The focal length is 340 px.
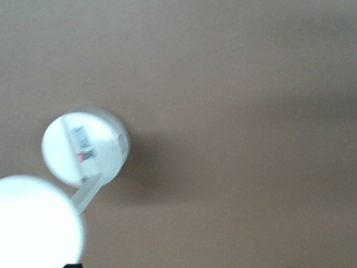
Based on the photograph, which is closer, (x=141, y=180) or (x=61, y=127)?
(x=61, y=127)

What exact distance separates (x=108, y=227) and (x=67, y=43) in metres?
0.30

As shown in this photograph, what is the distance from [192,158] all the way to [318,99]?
8.11 inches

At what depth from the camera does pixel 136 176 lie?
0.55 m

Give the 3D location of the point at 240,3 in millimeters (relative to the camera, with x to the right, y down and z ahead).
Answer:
(81, -168, 448)

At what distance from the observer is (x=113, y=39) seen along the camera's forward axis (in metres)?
0.48

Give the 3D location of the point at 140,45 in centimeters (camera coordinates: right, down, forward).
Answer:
(-5.1, -12.0, 48.2)

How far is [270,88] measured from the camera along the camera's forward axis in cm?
48.1

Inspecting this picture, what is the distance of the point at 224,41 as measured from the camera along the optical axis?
468 millimetres

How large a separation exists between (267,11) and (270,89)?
0.10 meters

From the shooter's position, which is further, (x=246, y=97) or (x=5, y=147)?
(x=5, y=147)

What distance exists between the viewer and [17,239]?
1.116ft

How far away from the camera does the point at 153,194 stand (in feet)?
1.84

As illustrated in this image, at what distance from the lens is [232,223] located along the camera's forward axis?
564 mm

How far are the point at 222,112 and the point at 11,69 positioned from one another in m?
0.31

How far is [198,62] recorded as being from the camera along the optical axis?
48.1cm

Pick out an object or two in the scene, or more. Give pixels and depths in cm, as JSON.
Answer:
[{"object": "stand", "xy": [85, 146], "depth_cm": 51.4}]

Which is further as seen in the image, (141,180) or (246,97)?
(141,180)
